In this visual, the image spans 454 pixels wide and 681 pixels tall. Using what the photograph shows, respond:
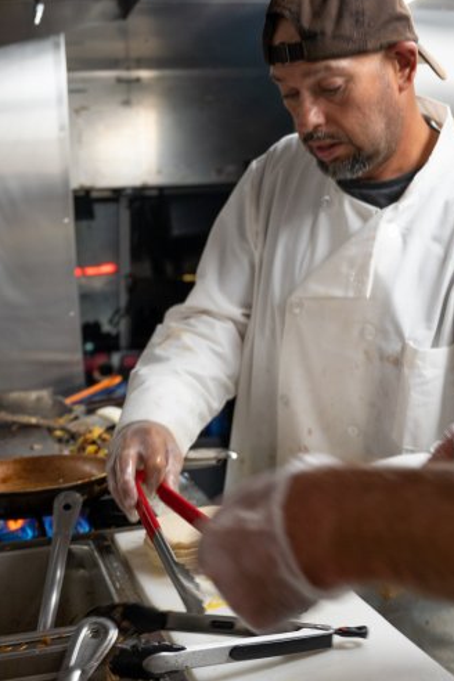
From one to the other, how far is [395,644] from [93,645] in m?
0.37

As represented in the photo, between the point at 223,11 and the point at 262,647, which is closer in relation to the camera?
the point at 262,647

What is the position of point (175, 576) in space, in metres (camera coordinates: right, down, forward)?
(-0.07, 0.34, 1.41)

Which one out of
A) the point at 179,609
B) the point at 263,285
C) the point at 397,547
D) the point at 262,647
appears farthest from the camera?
the point at 263,285

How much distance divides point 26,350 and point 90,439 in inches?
56.1

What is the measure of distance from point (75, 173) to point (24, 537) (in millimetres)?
2440

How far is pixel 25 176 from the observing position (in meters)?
3.83

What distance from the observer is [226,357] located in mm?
2048

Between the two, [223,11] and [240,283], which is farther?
[223,11]

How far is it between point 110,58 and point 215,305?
88.7 inches

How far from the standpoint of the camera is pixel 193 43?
13.0 ft

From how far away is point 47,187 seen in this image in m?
3.85

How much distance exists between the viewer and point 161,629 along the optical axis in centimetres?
126

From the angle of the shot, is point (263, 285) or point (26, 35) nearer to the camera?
point (263, 285)

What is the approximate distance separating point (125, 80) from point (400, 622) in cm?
287

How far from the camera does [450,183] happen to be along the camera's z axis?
73.9 inches

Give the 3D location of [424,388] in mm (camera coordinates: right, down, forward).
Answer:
(357, 88, 1814)

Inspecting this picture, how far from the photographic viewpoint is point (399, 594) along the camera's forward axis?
5.67 feet

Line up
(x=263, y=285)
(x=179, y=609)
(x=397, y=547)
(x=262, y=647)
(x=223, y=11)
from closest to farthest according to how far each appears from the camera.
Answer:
1. (x=397, y=547)
2. (x=262, y=647)
3. (x=179, y=609)
4. (x=263, y=285)
5. (x=223, y=11)

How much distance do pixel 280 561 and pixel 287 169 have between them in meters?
1.44

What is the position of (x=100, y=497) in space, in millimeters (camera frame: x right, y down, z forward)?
(-256, 320, 2021)

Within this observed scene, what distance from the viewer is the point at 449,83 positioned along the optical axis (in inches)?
159

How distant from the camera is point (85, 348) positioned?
4.13 meters
